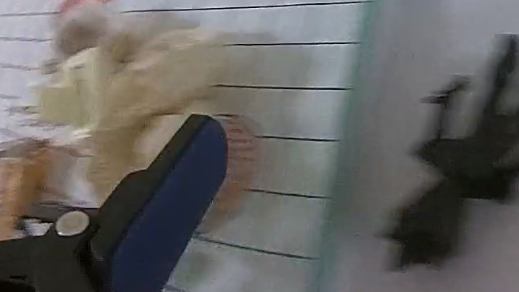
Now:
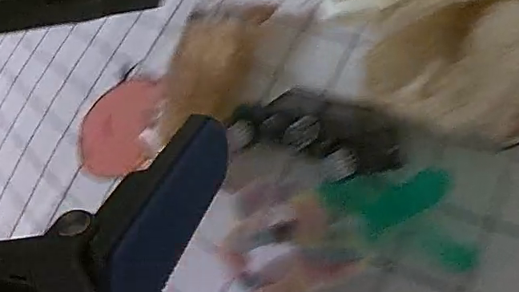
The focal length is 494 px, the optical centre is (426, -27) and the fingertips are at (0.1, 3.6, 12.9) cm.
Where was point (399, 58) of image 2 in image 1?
[109, 170]
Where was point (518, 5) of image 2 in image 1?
[175, 115]
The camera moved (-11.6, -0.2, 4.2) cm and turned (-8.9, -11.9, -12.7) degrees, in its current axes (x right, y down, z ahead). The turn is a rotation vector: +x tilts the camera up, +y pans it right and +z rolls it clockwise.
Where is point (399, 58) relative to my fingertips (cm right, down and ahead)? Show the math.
Match in image 1: (109, 170)
Lens distortion: too large to triangulate
Estimated depth ≈ 19.2 cm
Right of the camera = (x - centre x) * depth / focal length = (399 - 426) * 19.2 / 494 = -1.0 cm
Down from the camera = (y - centre y) * depth / focal length = (58 - (-27)) * 19.2 / 494 = 3.3 cm
Offset = (right, down, depth) - fingertips = (-1.0, 3.3, 19.2) - (0.1, 3.6, 12.9) = (-1.1, -0.3, 6.3) cm
Is that point where the fingertips would close? no
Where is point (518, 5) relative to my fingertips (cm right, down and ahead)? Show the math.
Match in image 1: (175, 115)
Lens distortion: too large to triangulate
Estimated depth ≈ 18.2 cm
Right of the camera = (x - centre x) * depth / focal length = (518 - 426) * 18.2 / 494 = 3.4 cm
Down from the camera = (y - centre y) * depth / focal length = (5 - (-27)) * 18.2 / 494 = 1.2 cm
Offset = (right, down, depth) - fingertips = (3.4, 1.2, 18.2) - (0.1, 3.6, 12.9) = (3.3, -2.4, 5.3) cm
Is that point where the fingertips would close? no
